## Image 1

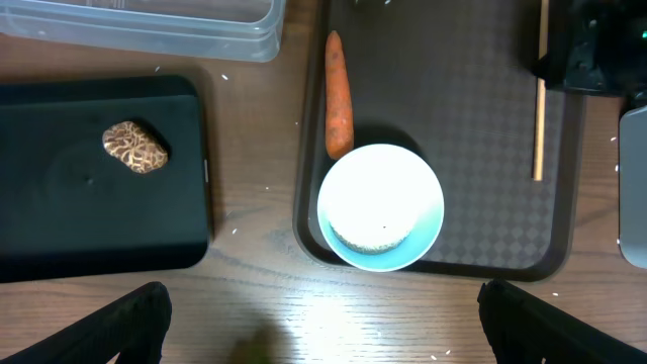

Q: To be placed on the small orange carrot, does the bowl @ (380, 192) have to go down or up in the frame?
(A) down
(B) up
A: B
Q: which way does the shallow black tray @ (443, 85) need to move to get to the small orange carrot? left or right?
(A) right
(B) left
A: B
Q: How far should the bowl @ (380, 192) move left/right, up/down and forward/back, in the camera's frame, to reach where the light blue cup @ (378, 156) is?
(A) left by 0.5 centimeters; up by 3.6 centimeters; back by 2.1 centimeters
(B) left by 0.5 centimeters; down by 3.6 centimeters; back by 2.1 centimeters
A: A
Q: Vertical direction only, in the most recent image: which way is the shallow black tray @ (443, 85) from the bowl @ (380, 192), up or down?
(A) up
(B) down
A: A
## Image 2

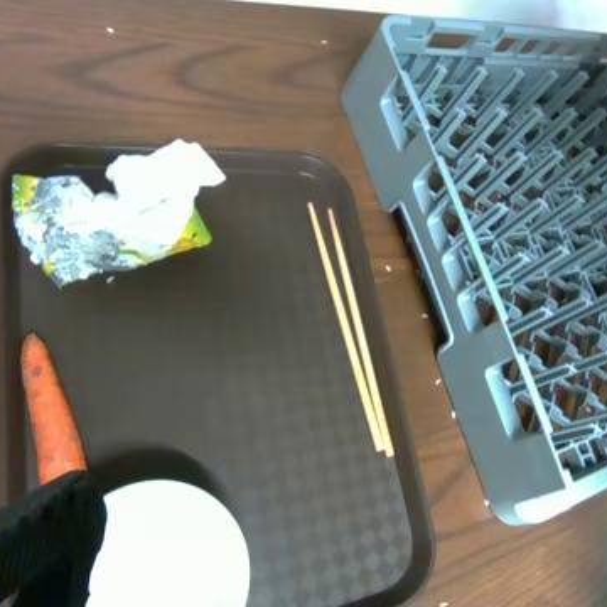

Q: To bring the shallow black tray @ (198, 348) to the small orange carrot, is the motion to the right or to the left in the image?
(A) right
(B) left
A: B
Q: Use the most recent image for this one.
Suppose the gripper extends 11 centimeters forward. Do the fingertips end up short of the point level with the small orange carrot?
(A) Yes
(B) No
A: A
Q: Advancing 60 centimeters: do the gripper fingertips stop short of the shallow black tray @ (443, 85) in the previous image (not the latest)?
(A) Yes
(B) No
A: B
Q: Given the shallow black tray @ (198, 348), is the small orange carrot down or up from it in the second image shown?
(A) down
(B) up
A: A
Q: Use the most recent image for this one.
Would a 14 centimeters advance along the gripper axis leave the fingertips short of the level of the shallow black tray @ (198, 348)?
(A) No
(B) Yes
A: B
